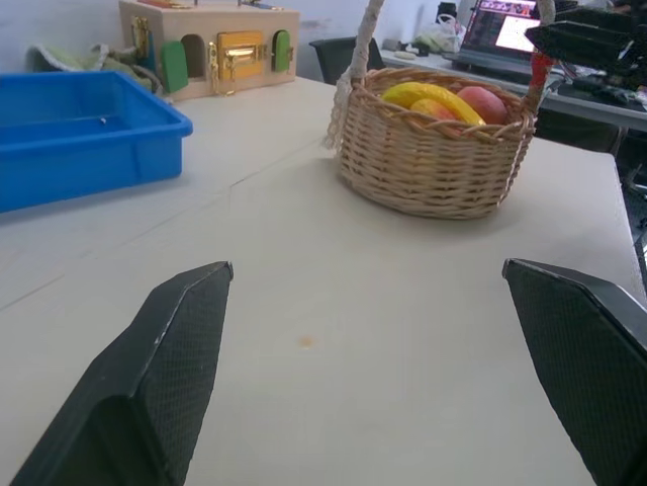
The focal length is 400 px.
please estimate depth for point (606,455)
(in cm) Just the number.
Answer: 6.6
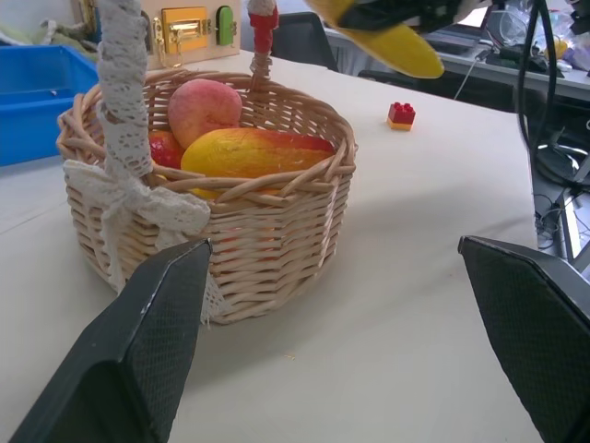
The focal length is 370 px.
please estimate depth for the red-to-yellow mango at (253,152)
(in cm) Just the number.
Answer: 24.6
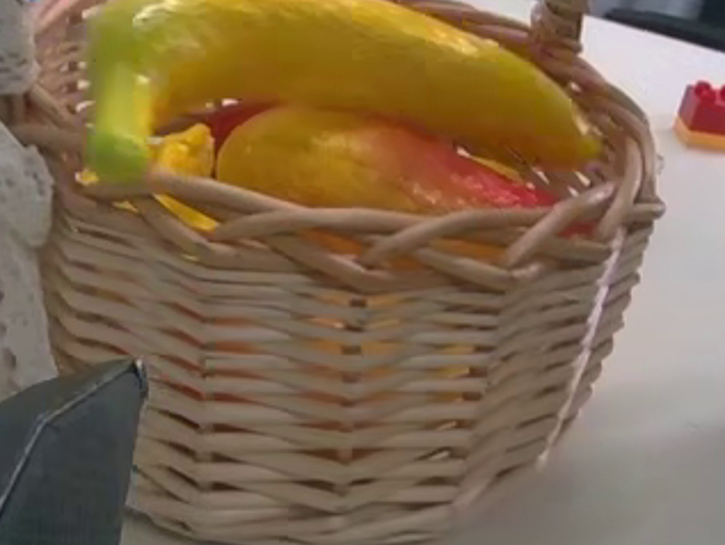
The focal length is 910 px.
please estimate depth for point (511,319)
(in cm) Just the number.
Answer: 20.8
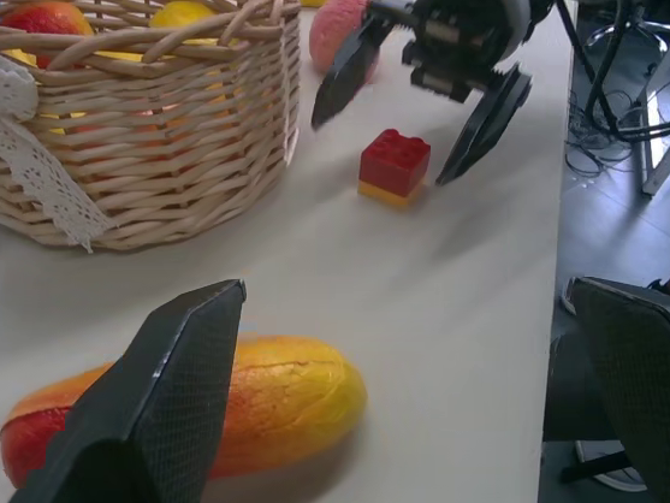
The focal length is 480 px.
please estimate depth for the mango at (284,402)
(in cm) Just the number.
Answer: 15.2
